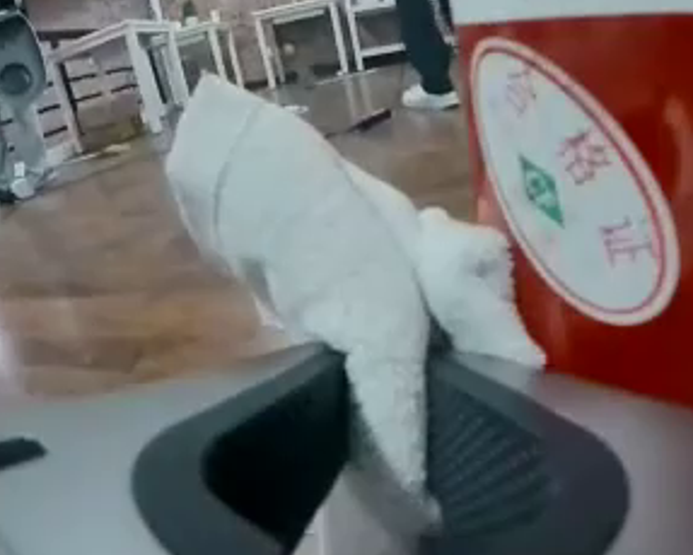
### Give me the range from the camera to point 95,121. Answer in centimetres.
218.3cm.

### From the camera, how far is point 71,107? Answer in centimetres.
225.3cm.

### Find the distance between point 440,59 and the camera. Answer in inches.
40.3in.

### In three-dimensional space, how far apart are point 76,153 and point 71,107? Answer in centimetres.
34.8cm.

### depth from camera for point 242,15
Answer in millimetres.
3191mm.

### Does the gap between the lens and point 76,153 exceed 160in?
No.

